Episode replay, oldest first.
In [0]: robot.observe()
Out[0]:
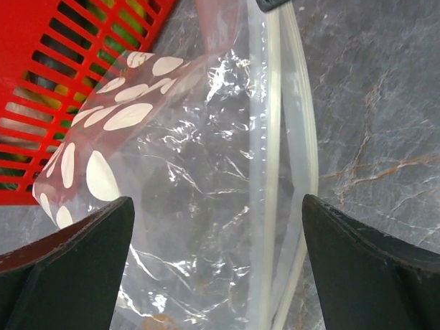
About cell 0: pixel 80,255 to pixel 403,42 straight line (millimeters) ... 238
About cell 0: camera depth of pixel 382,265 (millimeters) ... 77
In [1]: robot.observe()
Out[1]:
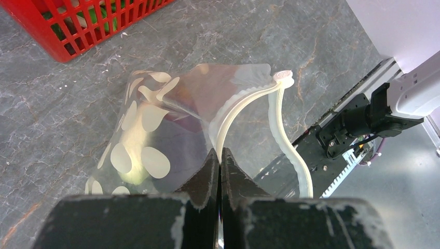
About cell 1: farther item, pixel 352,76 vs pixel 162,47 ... pixel 352,76
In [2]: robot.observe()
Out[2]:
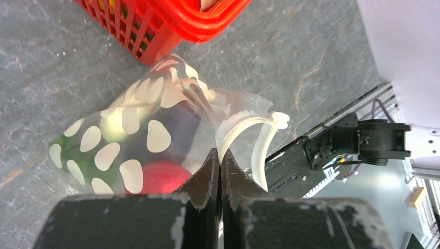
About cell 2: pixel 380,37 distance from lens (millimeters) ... 636
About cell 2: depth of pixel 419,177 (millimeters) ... 707
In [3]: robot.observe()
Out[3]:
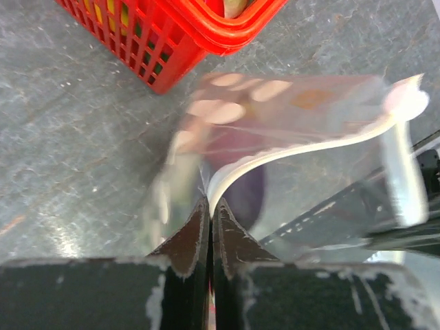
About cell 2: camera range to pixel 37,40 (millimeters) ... 294
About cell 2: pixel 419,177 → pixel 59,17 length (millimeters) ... 990
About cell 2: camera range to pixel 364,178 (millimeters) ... 591
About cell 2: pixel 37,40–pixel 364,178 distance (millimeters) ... 733
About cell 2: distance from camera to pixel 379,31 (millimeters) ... 631
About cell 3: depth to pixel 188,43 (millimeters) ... 211
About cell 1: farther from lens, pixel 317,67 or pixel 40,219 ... pixel 317,67
